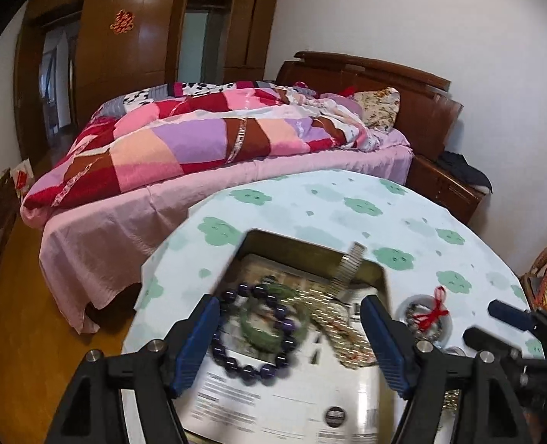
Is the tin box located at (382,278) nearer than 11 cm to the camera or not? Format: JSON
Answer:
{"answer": false}
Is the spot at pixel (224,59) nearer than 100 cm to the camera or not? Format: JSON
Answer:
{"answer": false}
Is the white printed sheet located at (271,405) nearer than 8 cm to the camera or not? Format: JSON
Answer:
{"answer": false}
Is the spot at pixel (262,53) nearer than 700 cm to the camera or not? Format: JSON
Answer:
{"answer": true}
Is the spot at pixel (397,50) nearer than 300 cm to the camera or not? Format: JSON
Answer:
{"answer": true}
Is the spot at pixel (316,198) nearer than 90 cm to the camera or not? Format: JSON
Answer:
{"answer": true}
